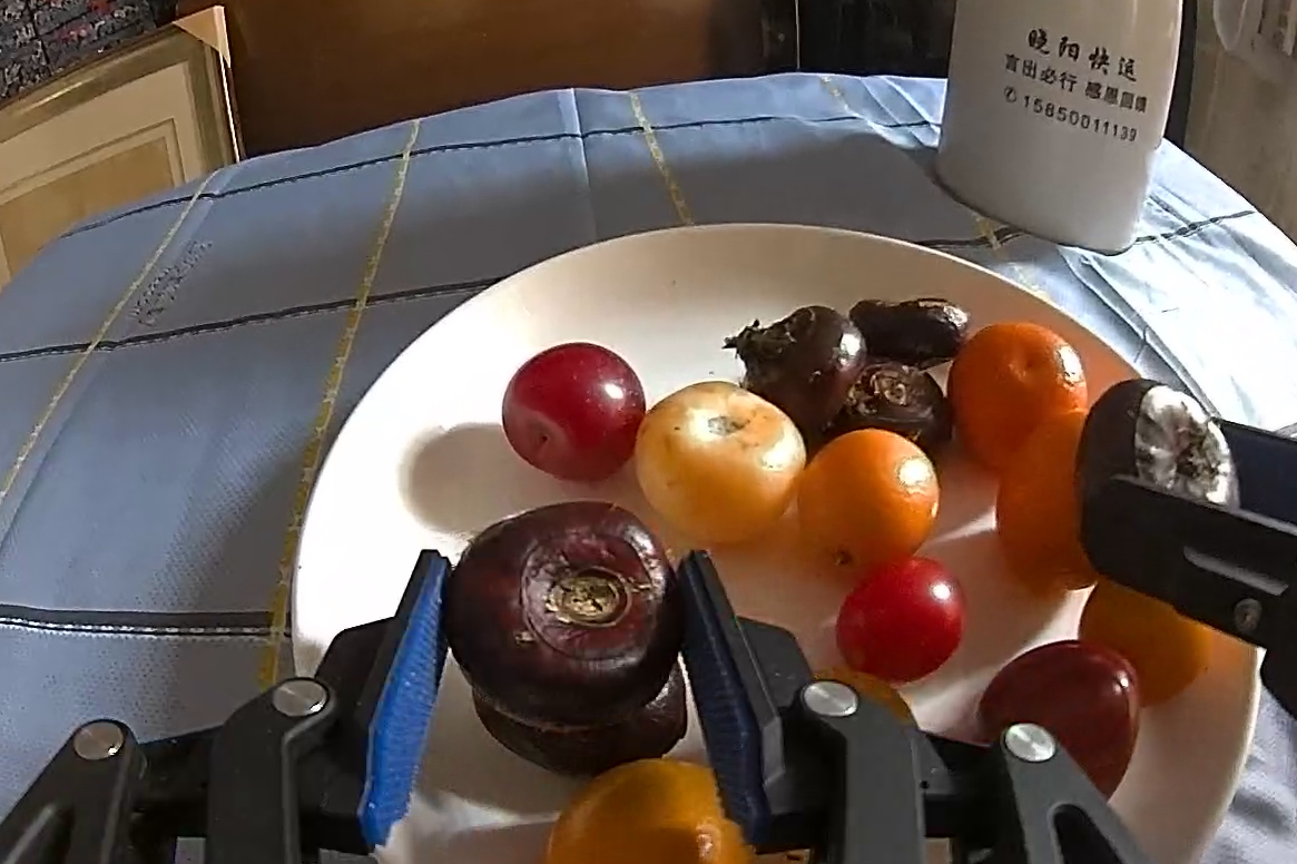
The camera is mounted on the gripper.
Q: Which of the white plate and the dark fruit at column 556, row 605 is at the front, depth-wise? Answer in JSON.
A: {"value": "dark fruit"}
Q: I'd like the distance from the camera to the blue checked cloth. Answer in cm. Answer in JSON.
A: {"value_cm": 20.3}
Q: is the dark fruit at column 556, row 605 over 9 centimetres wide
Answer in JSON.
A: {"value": false}
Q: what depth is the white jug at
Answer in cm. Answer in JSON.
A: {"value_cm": 22.1}
